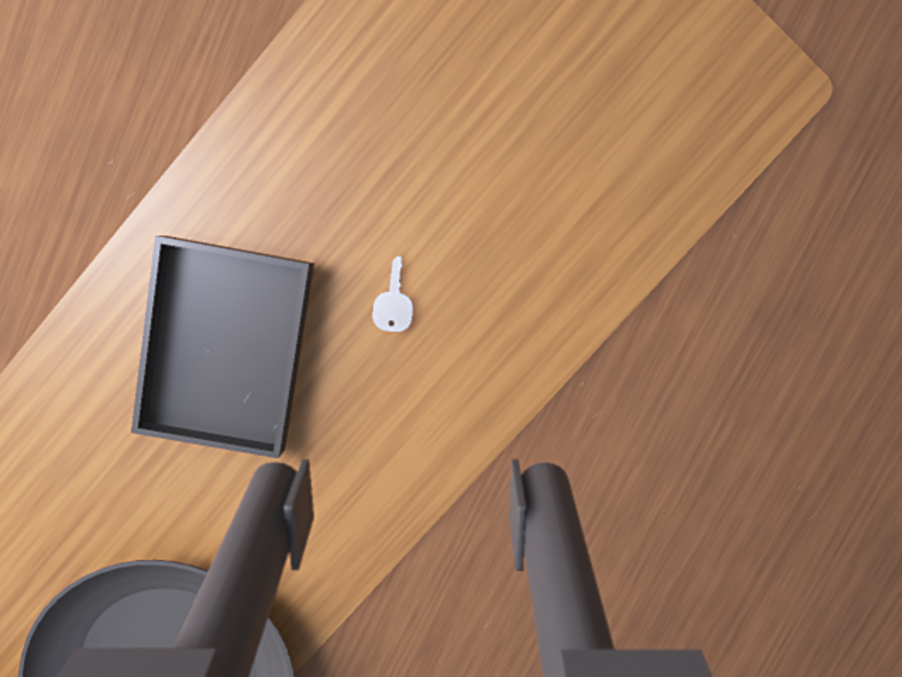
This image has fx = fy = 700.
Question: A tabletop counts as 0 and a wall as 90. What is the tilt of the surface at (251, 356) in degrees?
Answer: 0 deg

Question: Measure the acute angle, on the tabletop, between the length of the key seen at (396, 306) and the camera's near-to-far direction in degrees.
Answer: 11 deg

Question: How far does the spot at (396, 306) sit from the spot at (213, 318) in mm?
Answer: 110 millimeters

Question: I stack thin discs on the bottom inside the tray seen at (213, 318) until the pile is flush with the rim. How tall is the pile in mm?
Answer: 14 millimeters

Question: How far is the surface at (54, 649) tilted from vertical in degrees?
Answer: 59 deg

